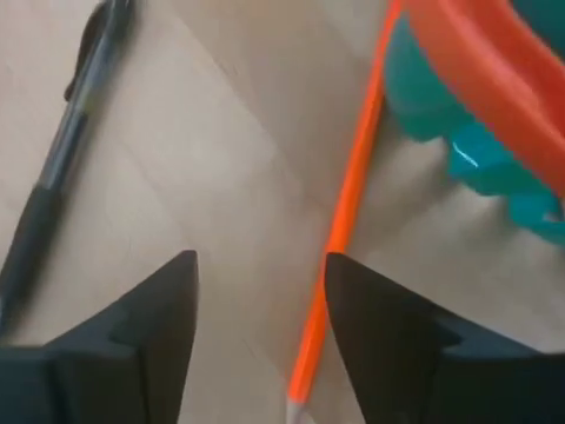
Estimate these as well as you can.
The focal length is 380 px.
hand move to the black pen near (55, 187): 7 centimeters left; 2 centimeters up; 3 centimeters forward
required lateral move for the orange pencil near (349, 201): right
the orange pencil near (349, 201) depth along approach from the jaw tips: 3 centimeters
